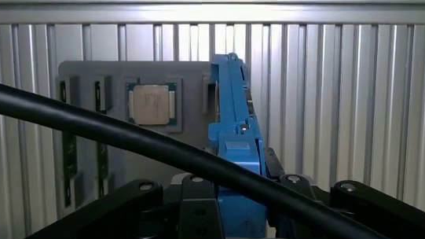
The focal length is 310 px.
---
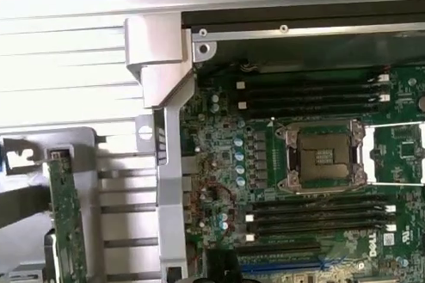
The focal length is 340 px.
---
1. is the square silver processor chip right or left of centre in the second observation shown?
right
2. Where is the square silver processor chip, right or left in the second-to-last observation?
left
